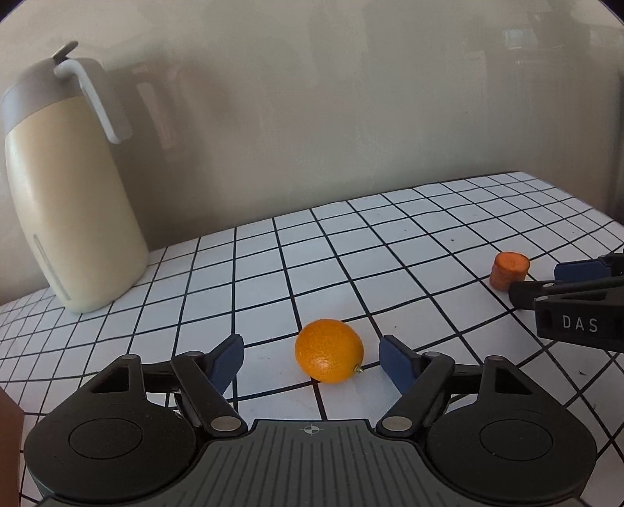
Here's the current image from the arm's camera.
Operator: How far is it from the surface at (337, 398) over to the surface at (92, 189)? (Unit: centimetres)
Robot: 27.7
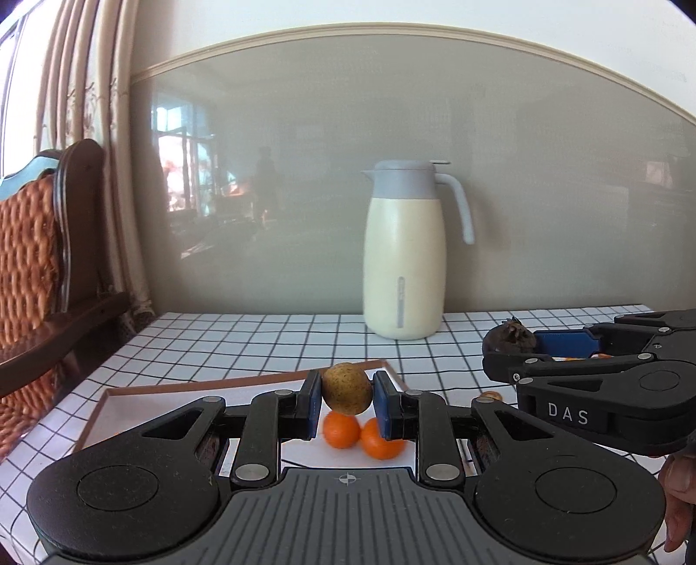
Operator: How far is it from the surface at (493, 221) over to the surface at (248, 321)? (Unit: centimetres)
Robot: 50.1
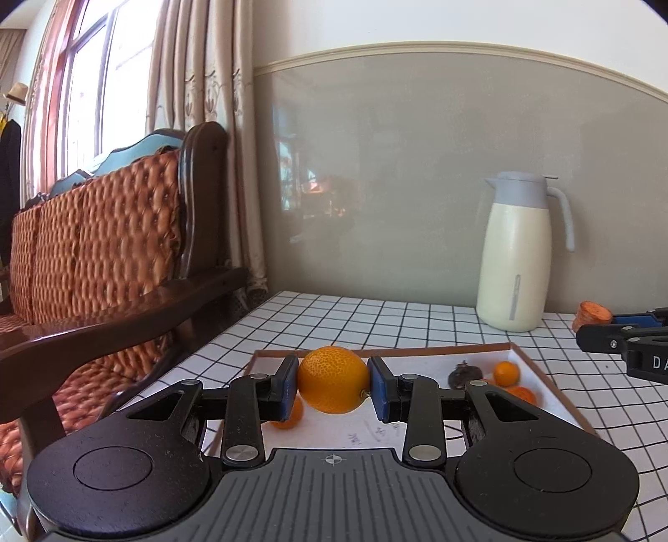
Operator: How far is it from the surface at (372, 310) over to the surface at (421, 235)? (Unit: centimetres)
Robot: 18.9
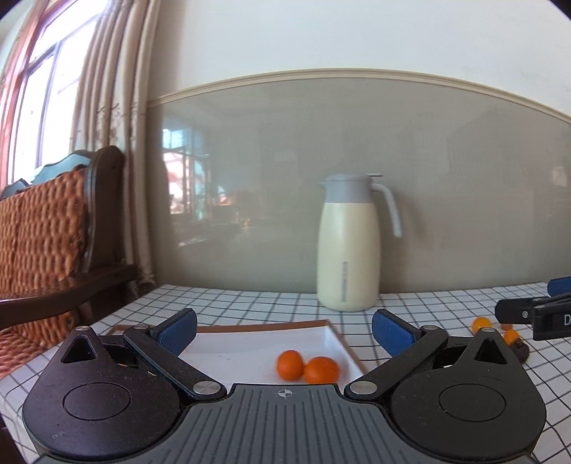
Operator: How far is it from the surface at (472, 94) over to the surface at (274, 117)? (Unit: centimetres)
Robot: 56.2
